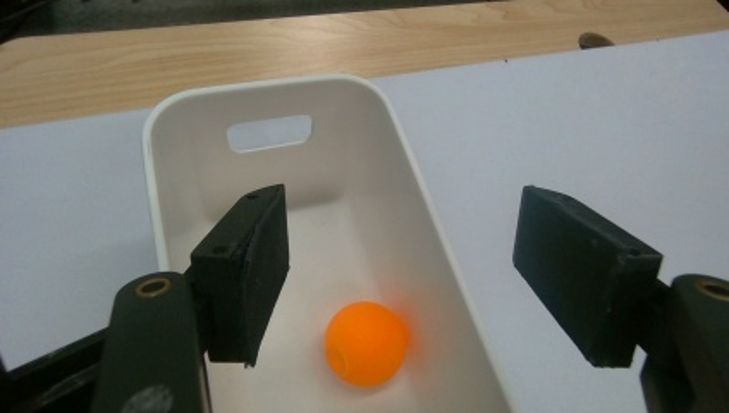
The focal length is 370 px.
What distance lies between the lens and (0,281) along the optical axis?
197 millimetres

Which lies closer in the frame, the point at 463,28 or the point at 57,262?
the point at 57,262

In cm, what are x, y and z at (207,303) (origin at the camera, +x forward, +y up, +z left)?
(7.1, -1.8, 3.0)

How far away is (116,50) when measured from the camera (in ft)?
0.960

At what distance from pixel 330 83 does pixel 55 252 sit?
182mm

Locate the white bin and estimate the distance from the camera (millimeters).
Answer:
(361,104), 173 millimeters

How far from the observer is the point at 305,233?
232 mm

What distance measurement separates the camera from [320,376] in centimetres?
20.1

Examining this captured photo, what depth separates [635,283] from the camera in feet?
0.235

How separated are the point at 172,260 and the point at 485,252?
0.634ft

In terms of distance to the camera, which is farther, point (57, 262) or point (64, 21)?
point (64, 21)

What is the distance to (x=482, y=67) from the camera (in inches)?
12.93

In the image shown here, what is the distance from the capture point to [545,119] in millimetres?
314

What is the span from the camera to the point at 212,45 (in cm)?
31.3

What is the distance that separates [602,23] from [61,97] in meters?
0.537

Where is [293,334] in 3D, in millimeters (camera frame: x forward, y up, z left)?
(207, -71, 40)

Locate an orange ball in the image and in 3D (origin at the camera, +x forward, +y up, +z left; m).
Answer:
[367, 341], at (0.180, -0.065, -0.001)

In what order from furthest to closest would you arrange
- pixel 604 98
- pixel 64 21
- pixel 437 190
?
pixel 64 21, pixel 604 98, pixel 437 190

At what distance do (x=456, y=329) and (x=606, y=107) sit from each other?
29.9 cm
